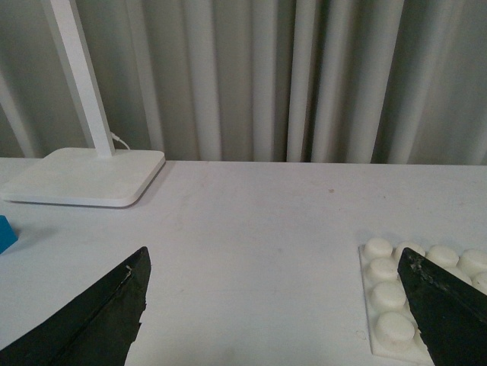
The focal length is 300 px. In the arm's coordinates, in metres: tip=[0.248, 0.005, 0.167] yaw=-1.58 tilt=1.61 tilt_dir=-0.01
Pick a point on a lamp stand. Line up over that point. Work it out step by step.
Lamp stand: at (84, 176)
Spot straight below the gripper: below the image
Gap right in the image ≈ -0.259 m
Gap up in the image ≈ 0.338 m
Image right, in the arm's axes = (cos(yaw), sin(yaw)) = (cos(-1.58), sin(-1.58)) = (-0.009, -1.000)
Image up, in the arm's axes = (-sin(yaw), cos(yaw)) = (1.000, -0.009)
Move = gap right × image right + gap up × image up = -0.259 × (-0.009, -1.000) + 0.338 × (1.000, -0.009) = (0.340, 0.256) m
New position = tip + move = (0.248, 0.005) + (0.340, 0.256) = (0.588, 0.261) m
Length of the move = √(0.340² + 0.256²) = 0.426 m
Already lined up (within 0.02 m)? 0.426 ≥ 0.02, so no
